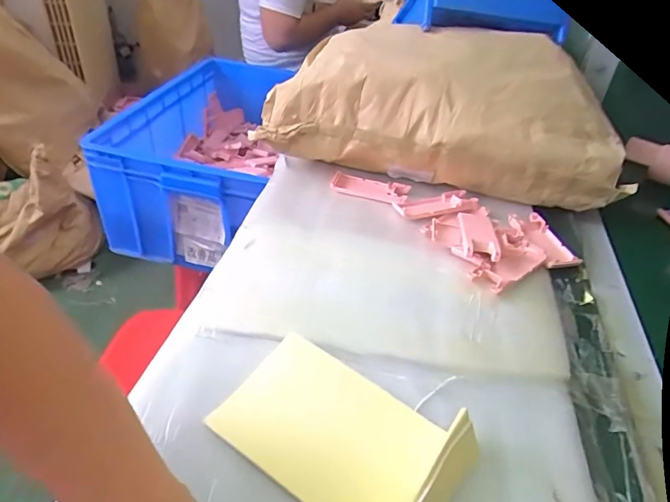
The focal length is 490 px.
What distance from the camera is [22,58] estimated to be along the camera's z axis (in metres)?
1.483

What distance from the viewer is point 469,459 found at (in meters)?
0.353

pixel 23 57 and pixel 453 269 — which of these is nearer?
pixel 453 269

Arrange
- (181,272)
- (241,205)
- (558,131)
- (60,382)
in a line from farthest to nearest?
(181,272) → (241,205) → (558,131) → (60,382)

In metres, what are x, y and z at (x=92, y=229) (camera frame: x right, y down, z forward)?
(-0.772, -0.070, 1.544)

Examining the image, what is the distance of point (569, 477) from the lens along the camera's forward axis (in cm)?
35.6

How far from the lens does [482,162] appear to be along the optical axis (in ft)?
1.973

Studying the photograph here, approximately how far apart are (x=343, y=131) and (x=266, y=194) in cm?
12.8

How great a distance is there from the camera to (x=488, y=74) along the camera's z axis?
62.2 centimetres

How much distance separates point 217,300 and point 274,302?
0.056 metres

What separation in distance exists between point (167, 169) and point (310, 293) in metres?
0.425

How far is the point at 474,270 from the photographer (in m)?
0.517

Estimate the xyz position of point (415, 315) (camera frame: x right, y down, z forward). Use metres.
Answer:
(0.079, 0.064, 0.477)

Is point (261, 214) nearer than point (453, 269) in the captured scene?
No

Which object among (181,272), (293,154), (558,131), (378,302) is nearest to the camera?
(378,302)

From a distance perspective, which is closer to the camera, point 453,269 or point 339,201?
point 453,269

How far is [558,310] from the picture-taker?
50.2cm

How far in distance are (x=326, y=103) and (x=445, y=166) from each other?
6.83 inches

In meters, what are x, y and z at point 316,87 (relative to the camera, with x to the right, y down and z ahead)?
(-0.024, -0.210, 0.621)

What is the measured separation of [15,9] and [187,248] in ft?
4.447

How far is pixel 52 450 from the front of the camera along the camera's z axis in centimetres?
25.5

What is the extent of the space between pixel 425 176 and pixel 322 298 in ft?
0.847

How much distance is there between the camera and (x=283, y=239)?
560 millimetres
